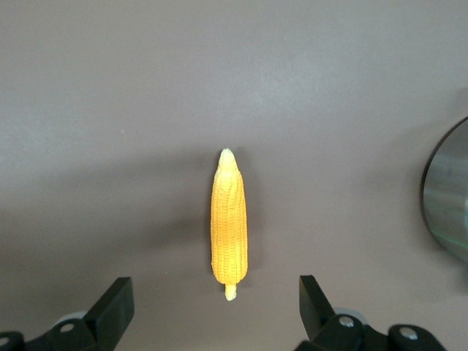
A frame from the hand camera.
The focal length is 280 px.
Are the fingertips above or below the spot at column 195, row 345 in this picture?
above
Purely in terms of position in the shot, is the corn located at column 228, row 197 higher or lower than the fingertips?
higher
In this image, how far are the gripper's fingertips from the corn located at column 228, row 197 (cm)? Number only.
20.3
